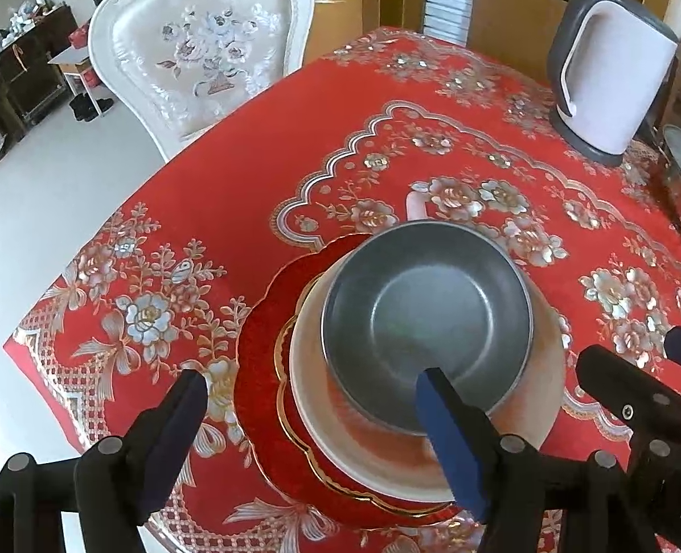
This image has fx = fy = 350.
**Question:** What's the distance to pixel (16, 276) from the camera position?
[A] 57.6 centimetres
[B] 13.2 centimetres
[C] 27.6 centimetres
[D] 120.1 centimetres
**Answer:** [D]

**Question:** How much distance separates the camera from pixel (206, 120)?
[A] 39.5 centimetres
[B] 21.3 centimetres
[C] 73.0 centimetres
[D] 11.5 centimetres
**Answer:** [C]

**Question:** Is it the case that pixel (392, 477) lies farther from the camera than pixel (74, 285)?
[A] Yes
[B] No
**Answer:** [B]

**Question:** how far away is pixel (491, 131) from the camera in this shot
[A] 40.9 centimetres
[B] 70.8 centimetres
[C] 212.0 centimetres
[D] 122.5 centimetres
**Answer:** [A]

